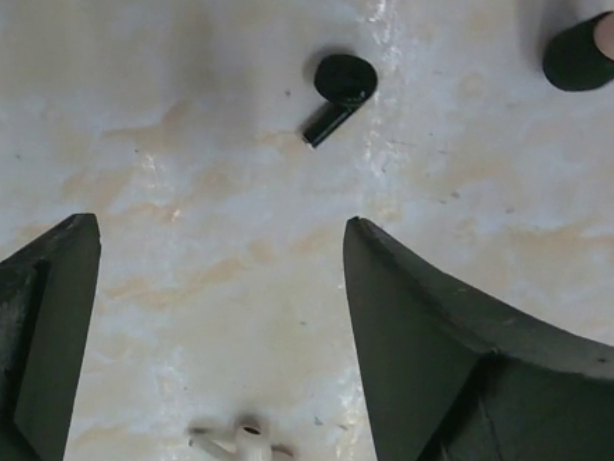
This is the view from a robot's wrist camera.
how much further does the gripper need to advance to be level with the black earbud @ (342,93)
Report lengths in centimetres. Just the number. 4.8
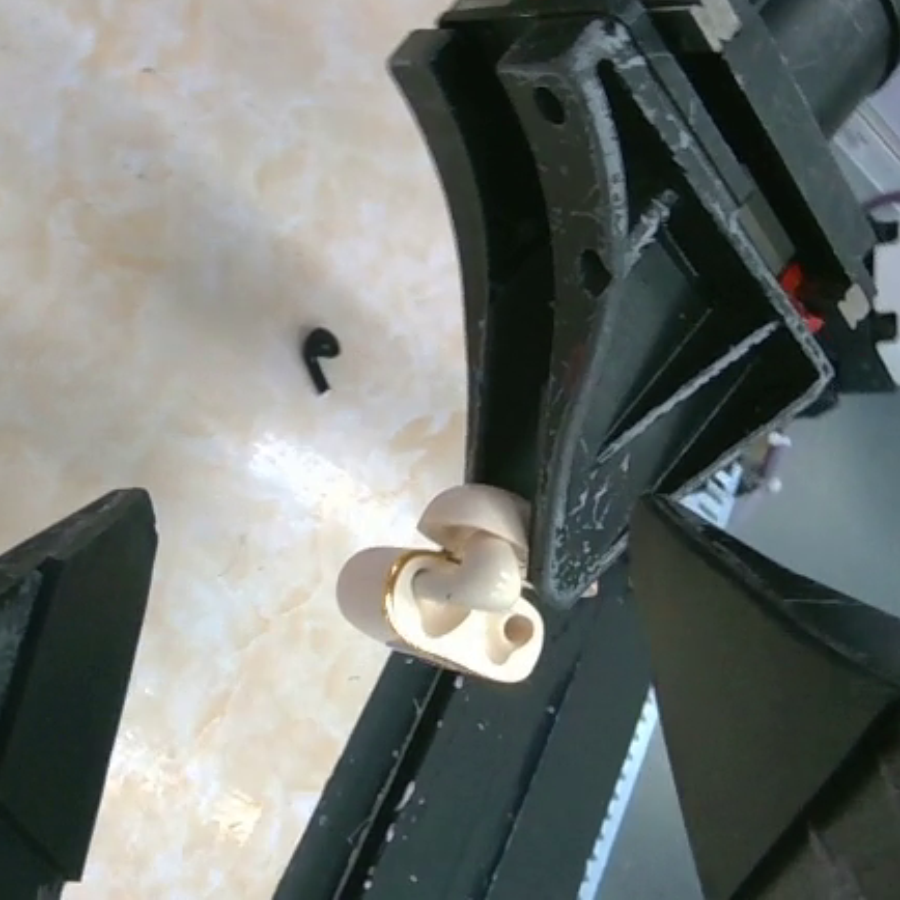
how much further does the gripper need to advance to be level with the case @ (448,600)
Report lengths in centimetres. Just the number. 1.5
